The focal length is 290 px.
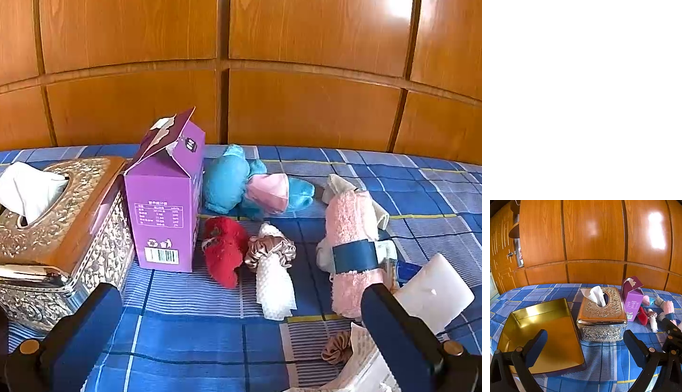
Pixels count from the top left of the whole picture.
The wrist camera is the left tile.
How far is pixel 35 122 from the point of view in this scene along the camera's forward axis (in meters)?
0.530

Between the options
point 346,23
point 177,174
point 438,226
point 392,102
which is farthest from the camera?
point 392,102

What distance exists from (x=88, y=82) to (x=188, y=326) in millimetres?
501

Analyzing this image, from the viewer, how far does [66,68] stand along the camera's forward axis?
1.549ft

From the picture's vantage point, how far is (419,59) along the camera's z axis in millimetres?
482

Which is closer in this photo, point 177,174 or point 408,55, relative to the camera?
point 177,174

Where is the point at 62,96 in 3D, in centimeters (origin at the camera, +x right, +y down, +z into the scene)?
(-37.7, -21.0, 50.4)

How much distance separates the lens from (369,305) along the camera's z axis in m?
0.094

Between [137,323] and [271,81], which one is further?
[271,81]

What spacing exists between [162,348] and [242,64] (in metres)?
0.474

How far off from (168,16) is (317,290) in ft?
1.620

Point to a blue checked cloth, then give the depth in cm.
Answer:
(199, 341), 22.8 cm

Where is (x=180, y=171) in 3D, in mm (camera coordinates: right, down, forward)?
(-50, -20, 238)

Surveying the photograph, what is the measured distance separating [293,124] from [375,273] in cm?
39.4

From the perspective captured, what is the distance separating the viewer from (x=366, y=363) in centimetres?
16.7

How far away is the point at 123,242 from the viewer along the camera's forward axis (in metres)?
0.256

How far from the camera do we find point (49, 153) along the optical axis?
515mm

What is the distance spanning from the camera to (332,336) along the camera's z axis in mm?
236
